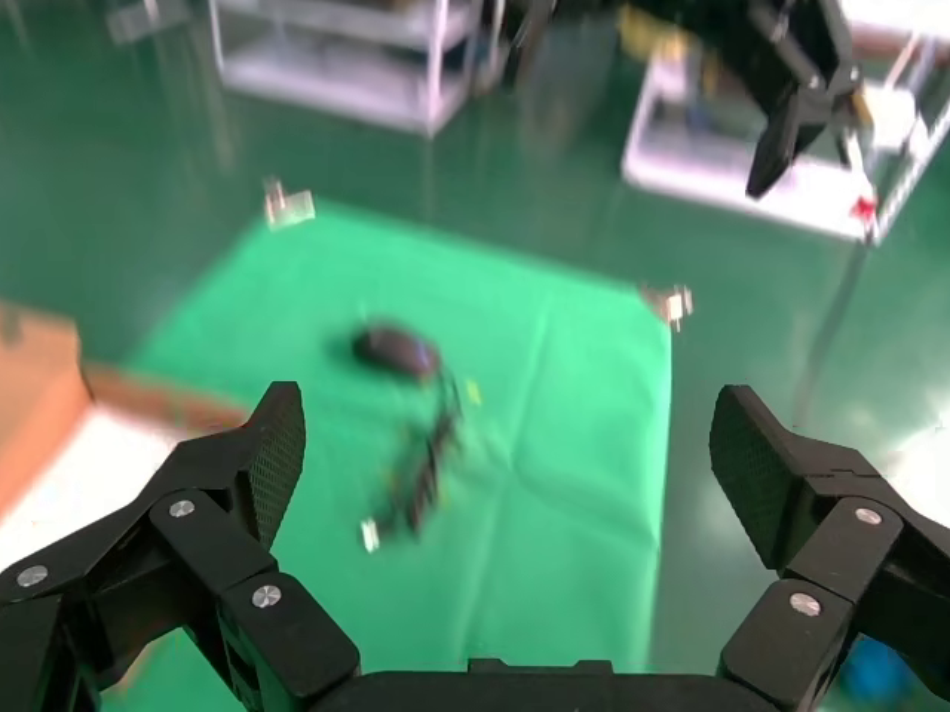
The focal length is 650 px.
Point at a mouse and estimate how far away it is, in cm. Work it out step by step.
Location: (391, 347)
Edge pixels: (356, 336), (441, 364)
Span in the image = √((441 − 356)² + (364 − 336)²) = 89 px
Real span ≈ 9.6 cm
Depth = focal length × real span ÷ span in the image = 650 × 9.6 ÷ 89 = 70.1 cm
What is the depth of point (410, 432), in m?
0.634
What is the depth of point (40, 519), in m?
0.527
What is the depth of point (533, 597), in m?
0.540
